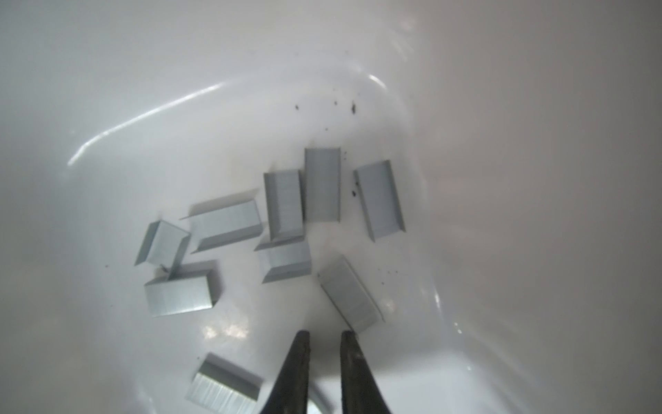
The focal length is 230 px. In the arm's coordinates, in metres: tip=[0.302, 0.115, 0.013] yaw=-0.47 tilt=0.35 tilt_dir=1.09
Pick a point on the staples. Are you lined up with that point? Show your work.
Staples: at (283, 204)
Where the gripper would land: (319, 339)
Error right in the picture ≈ -0.014 m
Error up in the picture ≈ 0.051 m
Picture right, in the arm's axes = (cos(yaw), sin(yaw)) = (cos(-0.47), sin(-0.47)) = (0.892, -0.453)
Picture up, in the arm's axes = (-sin(yaw), cos(yaw)) = (0.453, 0.892)
Move = error right × picture right + error up × picture up = -0.014 × (0.892, -0.453) + 0.051 × (0.453, 0.892) = (0.011, 0.052) m
New position = tip + move = (0.302, 0.115) + (0.011, 0.052) = (0.313, 0.167) m
Length of the move = √(0.011² + 0.052²) = 0.053 m
Lined up (within 0.02 m)? 0.053 ≥ 0.02, so no
